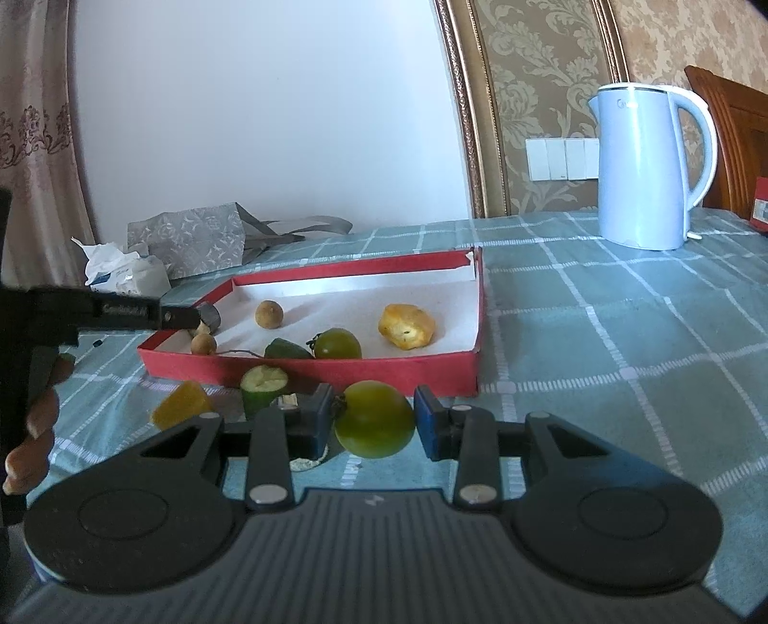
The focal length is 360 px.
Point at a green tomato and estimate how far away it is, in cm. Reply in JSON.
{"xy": [374, 420], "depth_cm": 12.4}
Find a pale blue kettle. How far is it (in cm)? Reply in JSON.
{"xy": [643, 168], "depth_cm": 35.5}
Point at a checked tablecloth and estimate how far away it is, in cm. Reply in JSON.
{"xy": [623, 346], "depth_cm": 22.6}
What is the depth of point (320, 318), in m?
0.365
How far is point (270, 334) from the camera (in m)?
0.350
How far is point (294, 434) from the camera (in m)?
0.087
